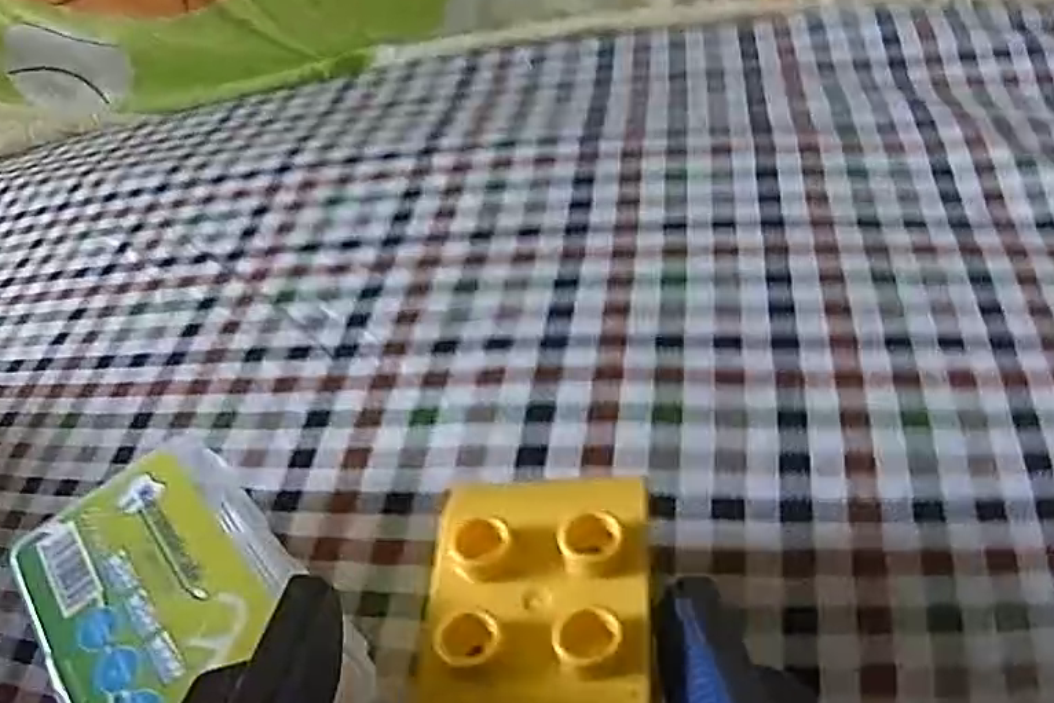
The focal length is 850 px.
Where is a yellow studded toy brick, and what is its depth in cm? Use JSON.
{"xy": [535, 699], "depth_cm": 10.0}
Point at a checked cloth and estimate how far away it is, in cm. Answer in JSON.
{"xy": [969, 396], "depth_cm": 16.8}
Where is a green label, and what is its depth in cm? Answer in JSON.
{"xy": [130, 603], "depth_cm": 14.1}
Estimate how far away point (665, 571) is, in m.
0.15
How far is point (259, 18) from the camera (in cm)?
33.0
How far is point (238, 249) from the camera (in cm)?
27.0
